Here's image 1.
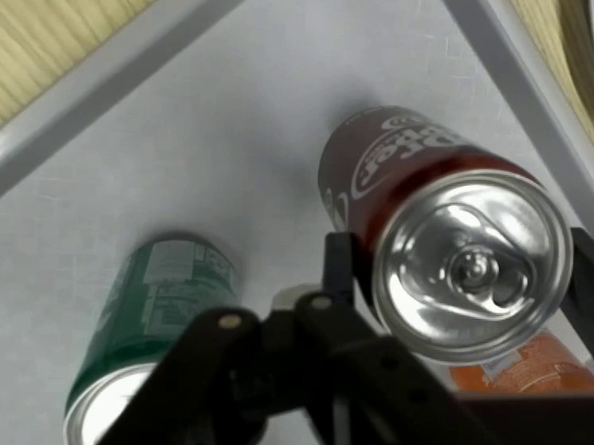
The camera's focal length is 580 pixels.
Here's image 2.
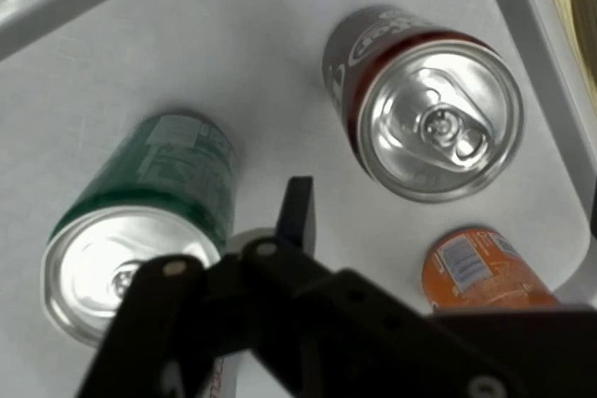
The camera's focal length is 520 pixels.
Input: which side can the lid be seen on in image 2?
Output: right
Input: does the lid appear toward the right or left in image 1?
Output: right
